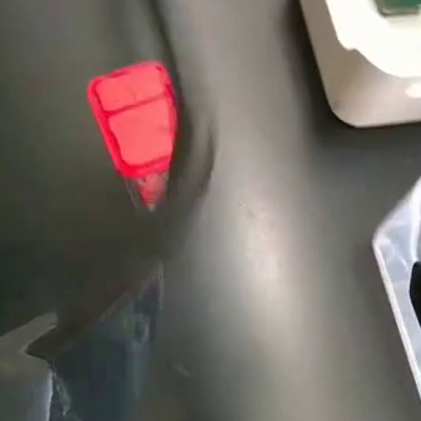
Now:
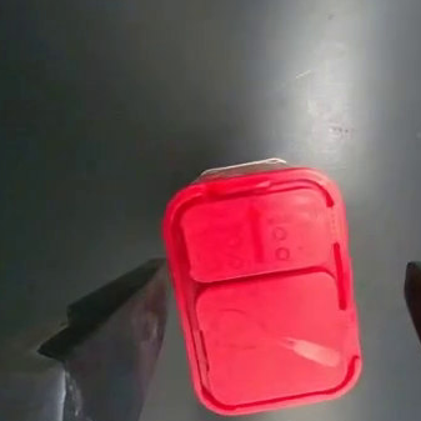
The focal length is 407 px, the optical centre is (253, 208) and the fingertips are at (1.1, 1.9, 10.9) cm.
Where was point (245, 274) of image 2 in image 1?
[131, 103]
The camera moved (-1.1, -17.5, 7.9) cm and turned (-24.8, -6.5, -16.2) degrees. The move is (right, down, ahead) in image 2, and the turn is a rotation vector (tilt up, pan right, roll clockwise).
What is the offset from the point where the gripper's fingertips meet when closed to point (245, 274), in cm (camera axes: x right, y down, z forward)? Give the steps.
Same point in image 1: (131, 103)
Lens distortion: small
With the camera's turn undone = (131, 103) rotated by (24.8, 6.5, 16.2) degrees = (225, -150)
Parallax in y = -150 − 274 = -424 px
Pixels from centre = -150 − 208 = -358 px
Depth = (focal length × move down − pixels from centre × move ahead) ÷ parallax = (407 × (-17.5) − (-358) × 7.9) ÷ (-424) = (-7122.5 − (-2828.2)) ÷ (-424) = -4294.3 ÷ (-424) = 10.1 cm
Right of the camera = (x − centre x) × depth ÷ focal length = (245 − 253) × 10.1 ÷ 407 = -0.2 cm
Down from the camera = (y − centre y) × depth ÷ focal length = (274 − 208) × 10.1 ÷ 407 = 1.6 cm
From the fingertips = (right, down, depth) − fingertips = (-0.2, 1.6, 10.1) − (1.1, 1.9, 10.9) = (-1.3, -0.3, -0.8) cm
Would the fingertips close on that exact spot? yes
